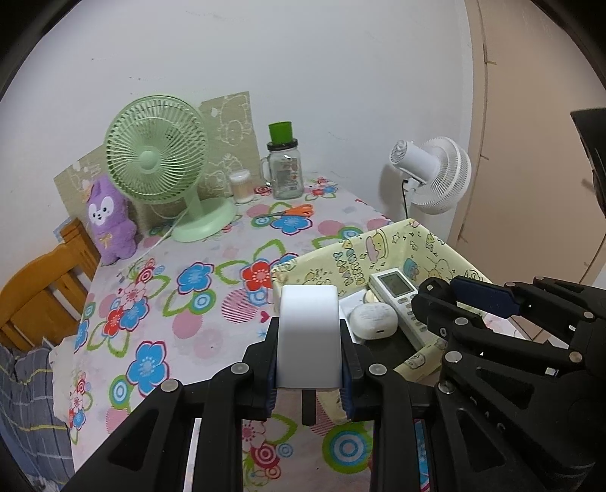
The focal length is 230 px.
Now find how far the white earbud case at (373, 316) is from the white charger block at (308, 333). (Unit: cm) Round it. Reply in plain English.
The 3D distance between the white charger block at (308, 333) and the white earbud case at (373, 316) comes to 17 centimeters.
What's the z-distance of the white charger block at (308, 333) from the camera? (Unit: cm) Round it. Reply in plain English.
Along the camera's viewing axis, the white charger block at (308, 333) is 9 centimeters out.
